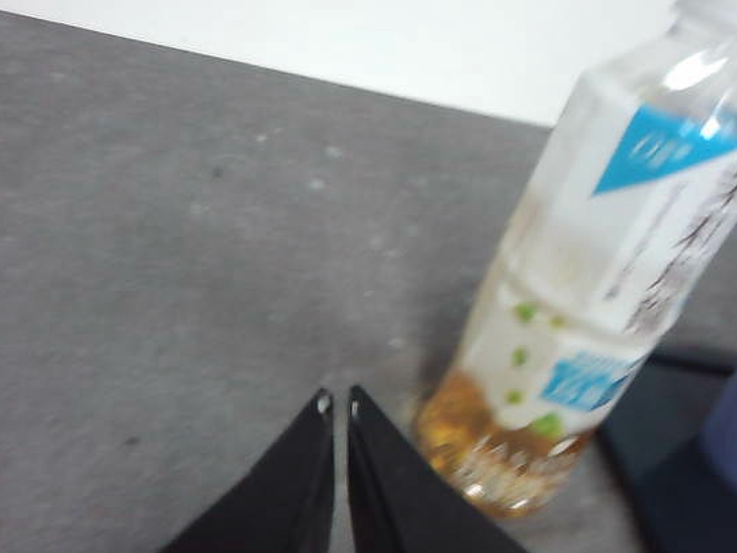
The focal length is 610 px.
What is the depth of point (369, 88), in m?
0.705
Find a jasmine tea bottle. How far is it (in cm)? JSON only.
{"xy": [601, 260], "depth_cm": 19.0}
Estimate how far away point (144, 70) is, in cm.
59.7
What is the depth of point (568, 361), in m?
0.209
